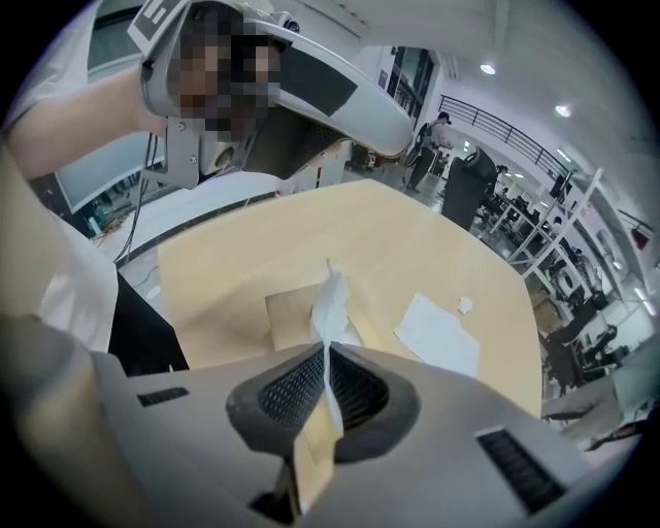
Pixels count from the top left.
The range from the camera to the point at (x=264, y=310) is 243 mm.
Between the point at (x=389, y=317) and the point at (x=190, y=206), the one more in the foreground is the point at (x=389, y=317).
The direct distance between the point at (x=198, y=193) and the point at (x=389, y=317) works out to 2173 mm.
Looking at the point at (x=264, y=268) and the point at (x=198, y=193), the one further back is the point at (x=198, y=193).
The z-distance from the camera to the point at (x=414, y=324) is 248 mm.
